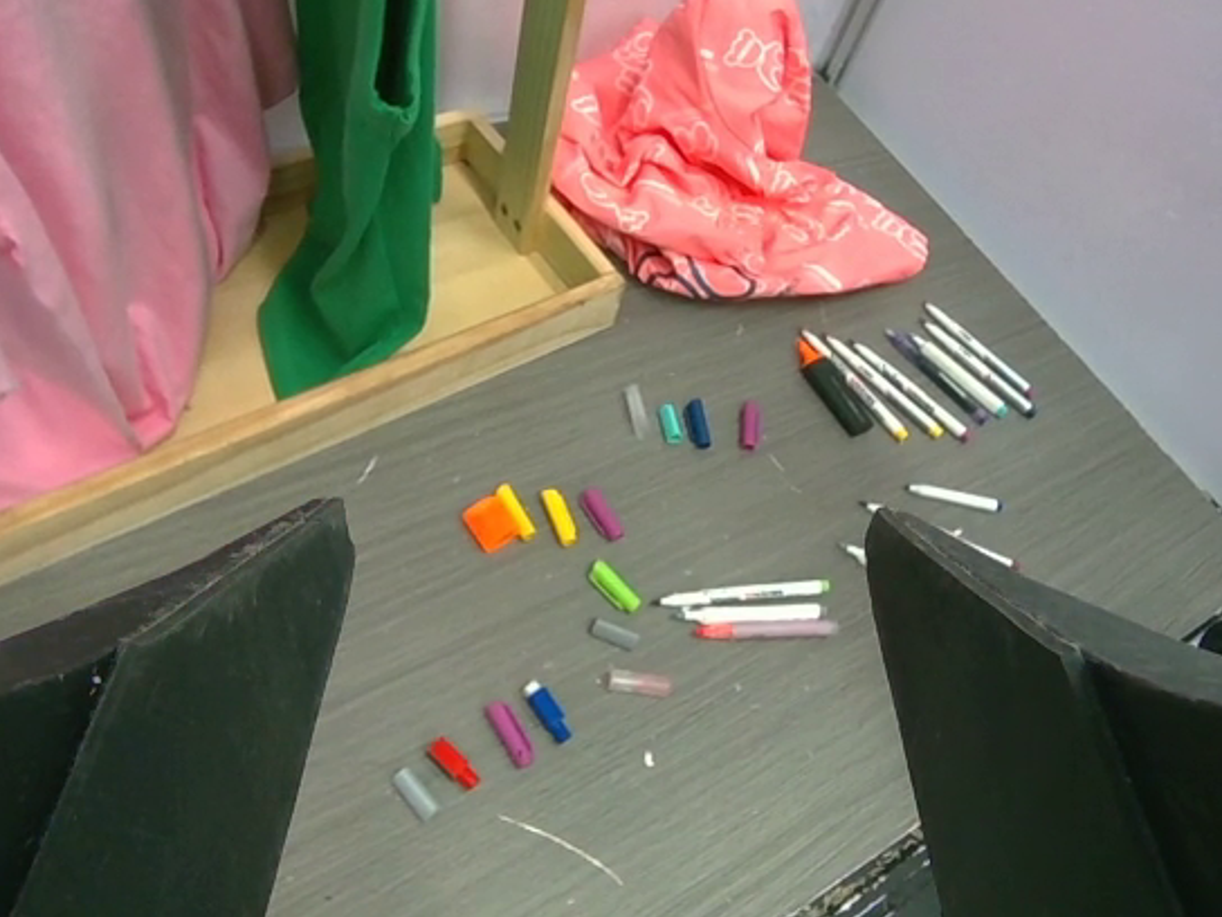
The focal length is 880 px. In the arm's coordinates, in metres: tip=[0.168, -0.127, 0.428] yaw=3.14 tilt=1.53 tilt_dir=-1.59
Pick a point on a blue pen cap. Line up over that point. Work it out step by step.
Blue pen cap: pixel (537, 693)
Spot straight below the gripper: (440, 900)
Error right in the picture: about 0.045 m
Error up in the picture: about 0.114 m
Picture right, in the arm's axes = (cos(yaw), sin(yaw)) = (cos(3.14), sin(3.14)) = (-1.000, 0.002)
Picture up, in the arm's axes = (-sin(yaw), cos(yaw)) = (-0.002, -1.000)
Move = error right * picture right + error up * picture up = 0.045 * (-1.000, 0.002) + 0.114 * (-0.002, -1.000) = (-0.045, -0.114) m
Target = tip + move = (0.168, -0.127) + (-0.045, -0.114) = (0.123, -0.241) m
Length of the move = sqrt((-0.045)^2 + (-0.114)^2) = 0.123 m
Lined up already (within 0.02 m)? 0.123 >= 0.02, so no
